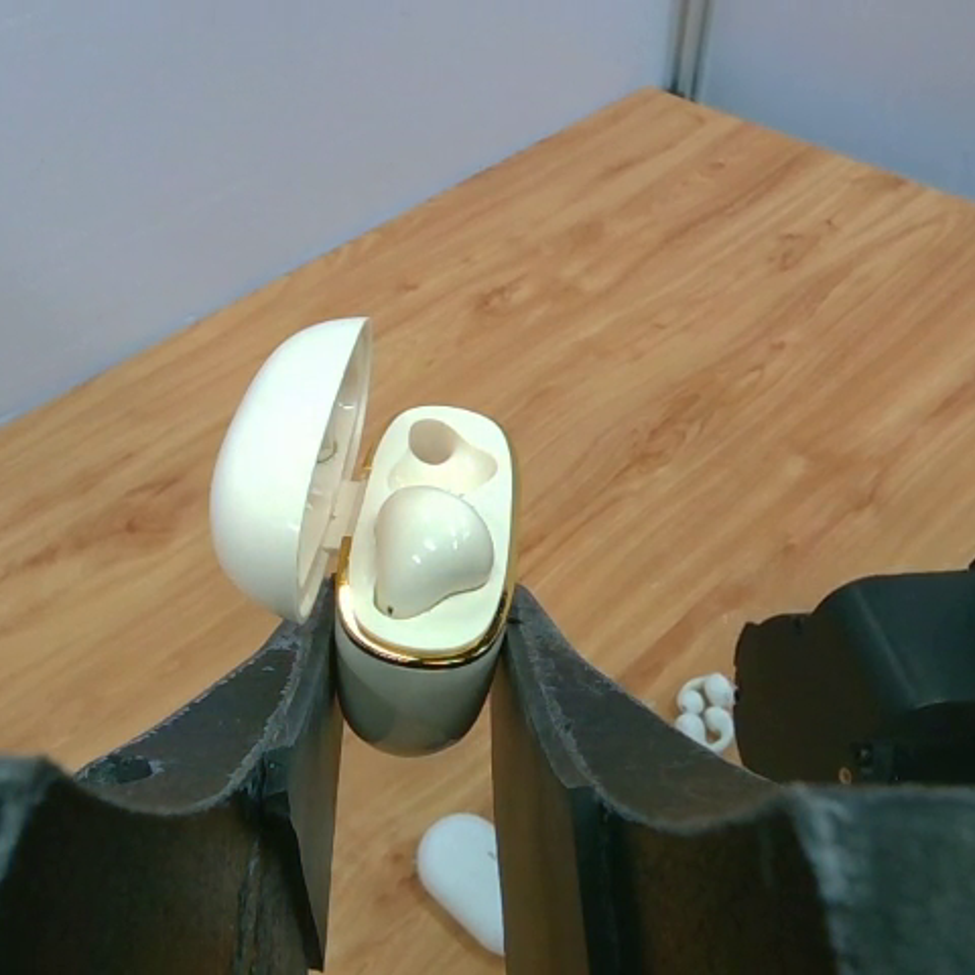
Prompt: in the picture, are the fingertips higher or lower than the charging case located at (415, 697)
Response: Higher.

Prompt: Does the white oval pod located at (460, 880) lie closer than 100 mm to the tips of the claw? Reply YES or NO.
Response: NO.

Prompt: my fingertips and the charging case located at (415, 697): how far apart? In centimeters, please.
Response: 4.3 cm.

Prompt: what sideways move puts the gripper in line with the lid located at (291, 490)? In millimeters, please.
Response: 14 mm left.

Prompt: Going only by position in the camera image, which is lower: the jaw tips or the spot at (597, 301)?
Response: The jaw tips.

